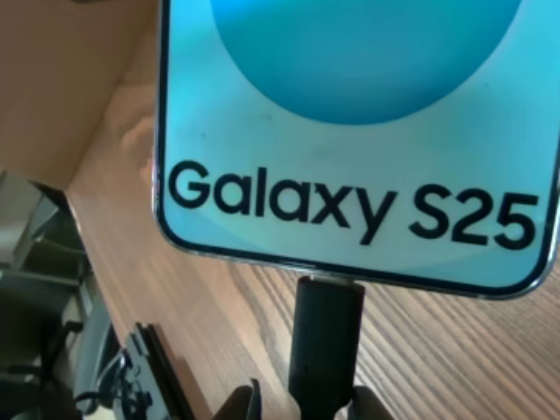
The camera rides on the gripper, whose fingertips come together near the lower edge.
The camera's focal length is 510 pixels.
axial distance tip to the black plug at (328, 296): 0.6 cm
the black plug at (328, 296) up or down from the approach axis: up
